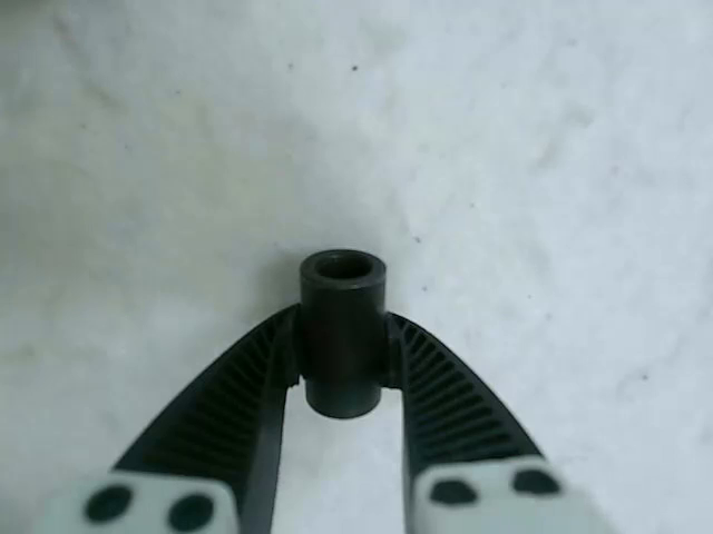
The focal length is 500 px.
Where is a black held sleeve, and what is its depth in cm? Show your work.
Pixel: (341, 334)
Edge pixels: (343, 250), (343, 417)
Apparent size = 417 - 250 = 167 px
Physical size: about 4.0 cm
Depth = focal length * physical size / apparent size = 500 * 4.0 / 167 = 12.0 cm
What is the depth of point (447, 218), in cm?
11.9
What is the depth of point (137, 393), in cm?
13.2
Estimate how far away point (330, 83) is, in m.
0.109
